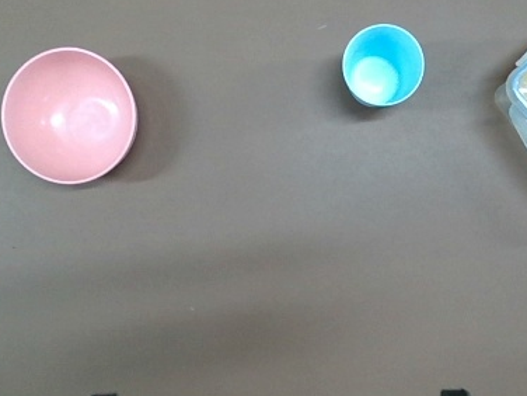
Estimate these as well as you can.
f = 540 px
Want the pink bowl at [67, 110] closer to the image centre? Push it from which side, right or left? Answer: left
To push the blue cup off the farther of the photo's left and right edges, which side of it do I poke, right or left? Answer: right
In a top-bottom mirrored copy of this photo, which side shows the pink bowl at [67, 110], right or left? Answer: left
